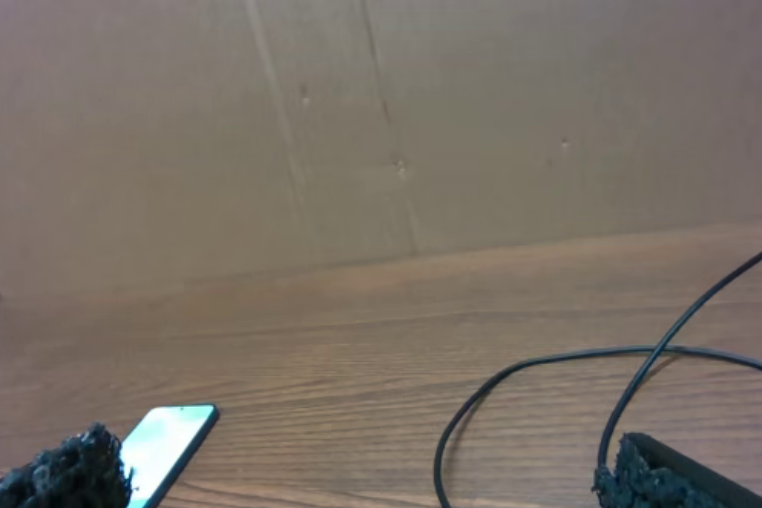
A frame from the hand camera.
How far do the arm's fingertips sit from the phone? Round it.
38 cm
